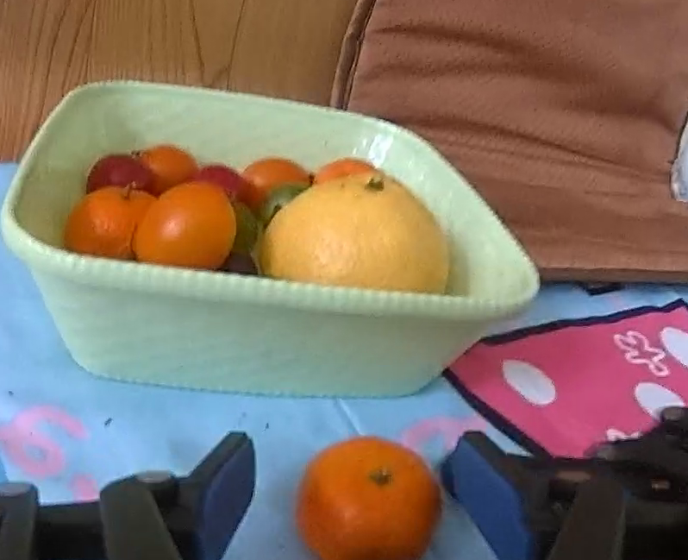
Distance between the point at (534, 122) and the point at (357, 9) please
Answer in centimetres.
Approx. 17.7 cm
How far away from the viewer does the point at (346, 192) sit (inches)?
Approx. 8.6 in
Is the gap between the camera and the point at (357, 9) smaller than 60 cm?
Yes
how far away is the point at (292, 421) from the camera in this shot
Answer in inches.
Approx. 8.1 in
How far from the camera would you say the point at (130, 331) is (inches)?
Approx. 7.0 in
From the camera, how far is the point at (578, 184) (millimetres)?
Approx. 487 mm
